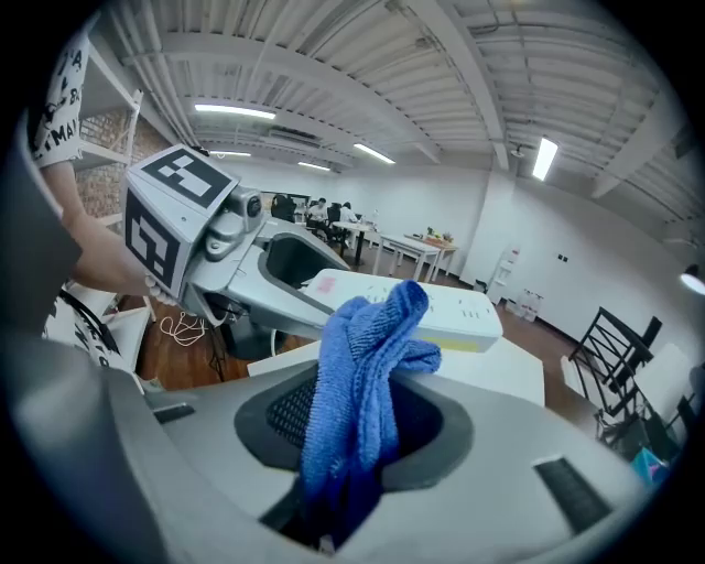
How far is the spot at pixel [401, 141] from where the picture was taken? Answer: 323 centimetres
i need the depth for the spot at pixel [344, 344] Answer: 9 centimetres
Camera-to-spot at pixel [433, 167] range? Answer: 345 centimetres
